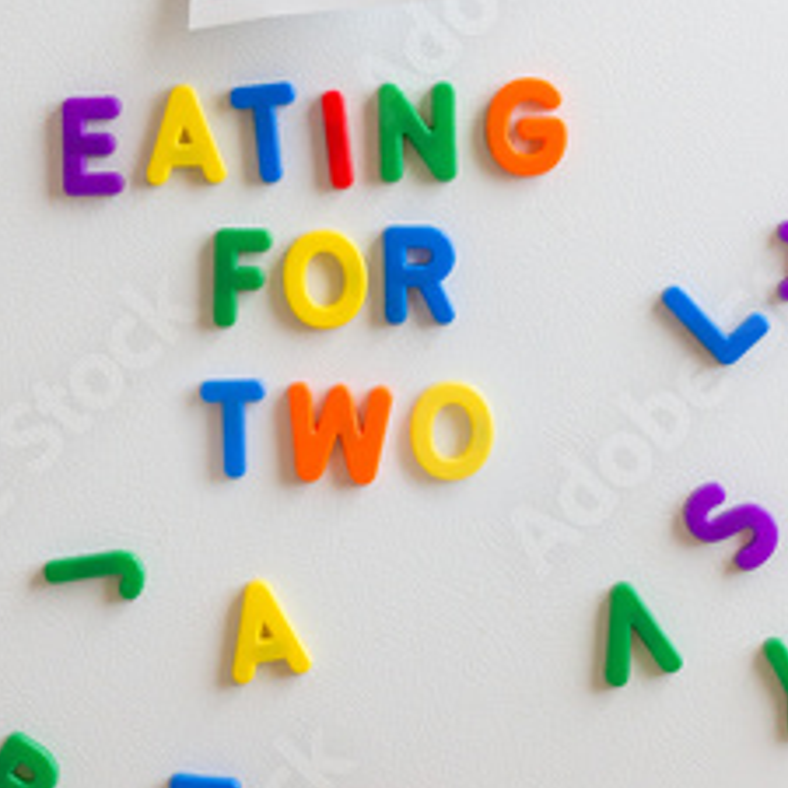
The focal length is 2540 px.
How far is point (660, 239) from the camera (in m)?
1.03
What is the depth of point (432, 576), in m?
1.03
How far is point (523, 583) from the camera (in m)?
1.03
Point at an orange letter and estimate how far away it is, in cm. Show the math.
Pixel: (337, 432)
Endpoints: (295, 432), (383, 432)
Span in the image = 383 − 295 = 88 px
Actual span ≈ 3.5 cm
Distance = focal length × actual span / span in the image = 2540 × 3.5 / 88 = 101.0 cm
